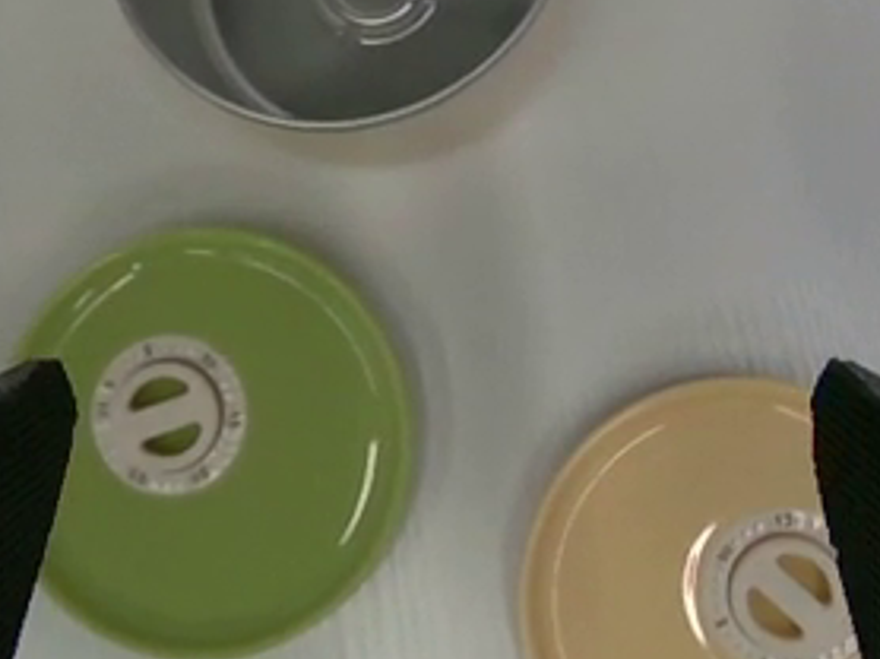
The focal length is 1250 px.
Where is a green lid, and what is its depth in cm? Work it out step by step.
Position in the image: (242, 470)
Edges: (202, 231), (243, 650)
Apparent size = sqrt((243 - 202)^2 + (650 - 231)^2) = 421 px
True size: about 11.2 cm
Distance = focal length * true size / apparent size = 1250 * 11.2 / 421 = 33.3 cm
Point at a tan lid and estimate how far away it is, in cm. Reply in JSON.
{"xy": [691, 644], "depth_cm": 31.9}
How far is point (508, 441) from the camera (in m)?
0.336
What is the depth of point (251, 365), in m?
0.336
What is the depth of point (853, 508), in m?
0.135
